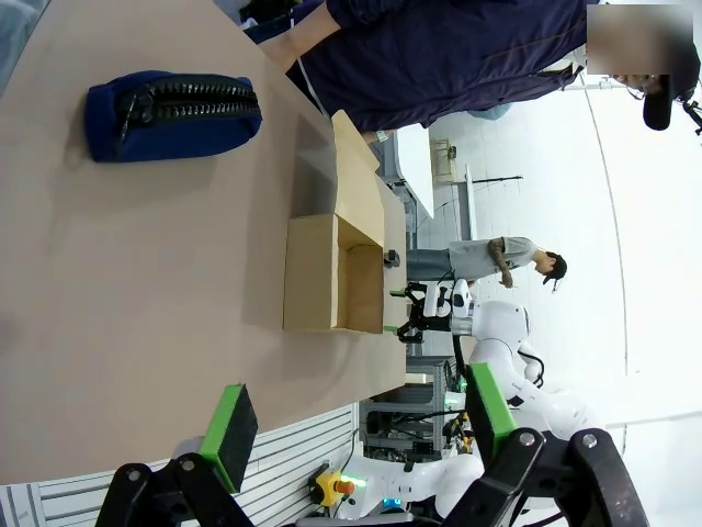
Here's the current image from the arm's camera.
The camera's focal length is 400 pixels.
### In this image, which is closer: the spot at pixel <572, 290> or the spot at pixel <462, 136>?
the spot at pixel <572, 290>

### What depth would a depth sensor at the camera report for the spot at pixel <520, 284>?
4.0 m

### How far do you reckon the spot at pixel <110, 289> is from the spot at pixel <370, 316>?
0.6 m

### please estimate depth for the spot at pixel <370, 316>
0.8 m

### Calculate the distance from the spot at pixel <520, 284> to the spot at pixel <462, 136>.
1.9 m

